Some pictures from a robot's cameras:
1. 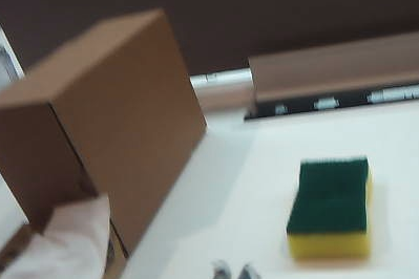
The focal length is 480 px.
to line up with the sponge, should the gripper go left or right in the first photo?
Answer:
right
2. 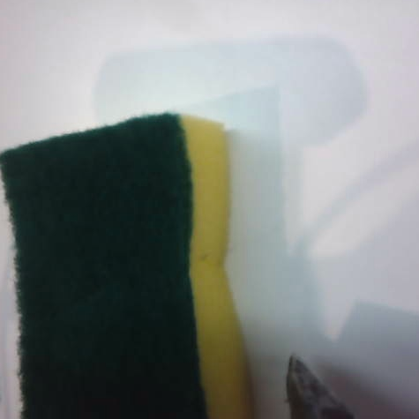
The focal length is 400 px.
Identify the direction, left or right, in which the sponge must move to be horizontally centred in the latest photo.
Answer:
right
